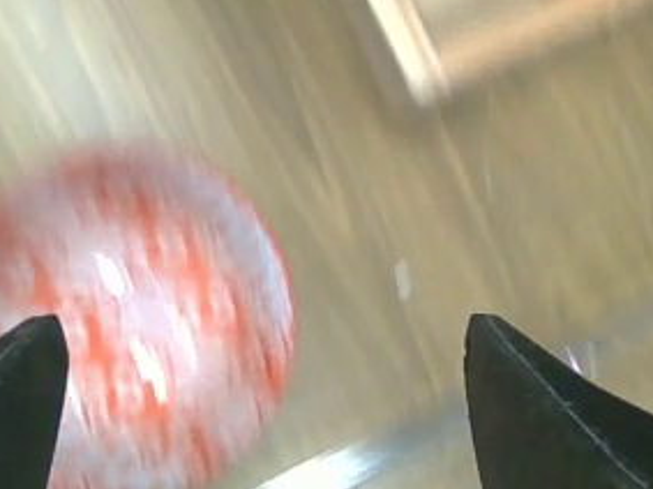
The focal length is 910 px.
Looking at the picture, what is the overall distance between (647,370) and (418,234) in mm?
123

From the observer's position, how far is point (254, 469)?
0.377 meters

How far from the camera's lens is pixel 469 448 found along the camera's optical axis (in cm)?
39.7

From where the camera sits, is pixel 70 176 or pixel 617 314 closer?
pixel 70 176

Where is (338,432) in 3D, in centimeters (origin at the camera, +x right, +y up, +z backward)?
(0.5, -7.9, -38.5)

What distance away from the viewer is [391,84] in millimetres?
363

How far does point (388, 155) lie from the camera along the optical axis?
398 millimetres

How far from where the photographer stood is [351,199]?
394 millimetres

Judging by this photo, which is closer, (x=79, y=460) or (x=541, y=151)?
(x=79, y=460)

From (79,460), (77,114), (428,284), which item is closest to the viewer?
(79,460)

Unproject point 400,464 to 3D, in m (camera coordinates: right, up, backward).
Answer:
(0.031, -0.094, -0.390)

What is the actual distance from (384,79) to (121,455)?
0.178m

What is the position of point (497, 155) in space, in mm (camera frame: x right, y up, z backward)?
(76, 40, -408)

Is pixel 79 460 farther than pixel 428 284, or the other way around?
pixel 428 284

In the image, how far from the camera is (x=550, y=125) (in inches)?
16.31

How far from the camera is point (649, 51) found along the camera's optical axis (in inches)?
16.81

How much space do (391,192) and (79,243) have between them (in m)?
0.137

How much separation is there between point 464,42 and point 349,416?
0.161 meters

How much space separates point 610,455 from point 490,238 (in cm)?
32.0

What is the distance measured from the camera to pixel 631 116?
1.387 feet

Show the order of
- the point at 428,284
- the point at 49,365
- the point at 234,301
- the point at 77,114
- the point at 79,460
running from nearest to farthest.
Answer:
the point at 49,365
the point at 79,460
the point at 234,301
the point at 77,114
the point at 428,284

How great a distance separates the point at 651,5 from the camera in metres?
0.429

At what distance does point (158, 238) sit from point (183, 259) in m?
0.012
